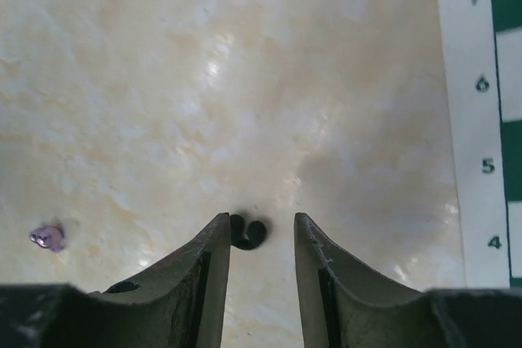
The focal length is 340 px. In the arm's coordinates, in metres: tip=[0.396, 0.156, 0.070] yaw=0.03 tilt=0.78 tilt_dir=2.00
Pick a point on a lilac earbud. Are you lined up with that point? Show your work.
Lilac earbud: at (46, 236)
Where the gripper would land, going straight down: (295, 194)
Offset right in the image: about -0.205 m
Offset up in the image: about -0.051 m
Image right, in the arm's axes = (cos(yaw), sin(yaw)) = (cos(0.03), sin(0.03)) = (1.000, 0.030)
Image up, in the arm's axes = (-sin(yaw), cos(yaw)) = (-0.030, 1.000)
Move = offset right * image right + offset up * image up = -0.205 * (1.000, 0.030) + (-0.051) * (-0.030, 1.000) = (-0.203, -0.057) m
Goal = tip + move = (0.396, 0.156) + (-0.203, -0.057) = (0.193, 0.099) m
Distance to move = sqrt((-0.203)^2 + (-0.057)^2) = 0.211 m
Lined up (within 0.02 m)? 0.211 >= 0.02, so no
